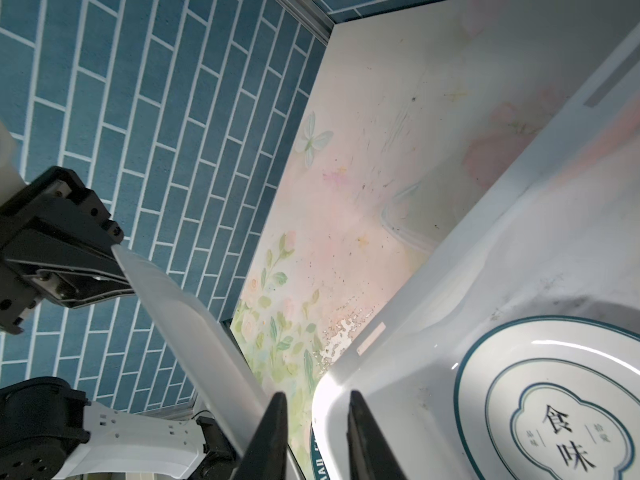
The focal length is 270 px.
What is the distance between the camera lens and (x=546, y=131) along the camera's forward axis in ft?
0.53

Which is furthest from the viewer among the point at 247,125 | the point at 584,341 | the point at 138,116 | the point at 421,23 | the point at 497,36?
the point at 247,125

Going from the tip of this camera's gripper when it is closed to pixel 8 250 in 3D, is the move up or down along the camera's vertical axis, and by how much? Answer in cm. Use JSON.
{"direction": "up", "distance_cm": 4.9}

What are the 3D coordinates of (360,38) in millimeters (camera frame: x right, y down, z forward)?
(73, -343, 509)

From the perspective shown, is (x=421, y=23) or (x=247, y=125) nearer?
(x=421, y=23)

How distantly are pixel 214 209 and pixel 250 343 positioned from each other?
0.30 meters

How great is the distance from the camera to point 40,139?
41.6 centimetres

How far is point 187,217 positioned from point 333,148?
34.9 cm

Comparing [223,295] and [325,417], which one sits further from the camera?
[223,295]

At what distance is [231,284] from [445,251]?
0.64 meters

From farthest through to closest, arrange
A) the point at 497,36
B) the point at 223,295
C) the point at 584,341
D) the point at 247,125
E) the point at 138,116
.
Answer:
the point at 223,295, the point at 247,125, the point at 138,116, the point at 497,36, the point at 584,341

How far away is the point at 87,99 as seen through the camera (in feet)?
1.42

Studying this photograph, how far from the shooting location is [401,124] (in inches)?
16.19

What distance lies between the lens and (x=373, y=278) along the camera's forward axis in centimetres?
40.6

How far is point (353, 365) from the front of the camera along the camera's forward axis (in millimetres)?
228

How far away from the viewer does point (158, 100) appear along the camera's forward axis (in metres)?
0.49

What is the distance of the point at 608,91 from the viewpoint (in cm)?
14.6

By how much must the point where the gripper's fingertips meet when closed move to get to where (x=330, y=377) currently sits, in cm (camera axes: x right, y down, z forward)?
(1.3, 6.5, 15.3)

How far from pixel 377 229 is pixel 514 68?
0.23m

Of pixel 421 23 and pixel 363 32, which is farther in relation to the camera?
pixel 363 32

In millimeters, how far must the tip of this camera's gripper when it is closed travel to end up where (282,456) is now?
20

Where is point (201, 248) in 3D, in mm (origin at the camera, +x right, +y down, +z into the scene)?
(-284, 21, 639)

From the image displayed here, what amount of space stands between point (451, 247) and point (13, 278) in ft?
0.88

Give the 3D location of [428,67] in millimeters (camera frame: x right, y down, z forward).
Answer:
(152, -227, 396)

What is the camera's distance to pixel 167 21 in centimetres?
45.7

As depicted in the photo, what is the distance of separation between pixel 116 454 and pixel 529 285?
1.640 ft

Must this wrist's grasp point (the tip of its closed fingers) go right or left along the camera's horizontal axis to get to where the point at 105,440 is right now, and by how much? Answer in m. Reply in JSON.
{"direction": "left", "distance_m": 0.259}
